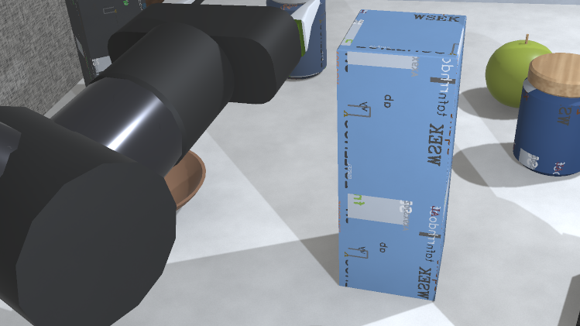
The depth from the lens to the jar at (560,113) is 22.0 in.
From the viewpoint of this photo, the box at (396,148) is 16.3 in away.
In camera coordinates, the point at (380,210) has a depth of 17.5 in.
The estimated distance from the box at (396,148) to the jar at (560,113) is 8.6 in.
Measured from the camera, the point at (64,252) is 10.1 in away.
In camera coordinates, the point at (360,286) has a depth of 19.1 in.
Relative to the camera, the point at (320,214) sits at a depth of 22.3 in.
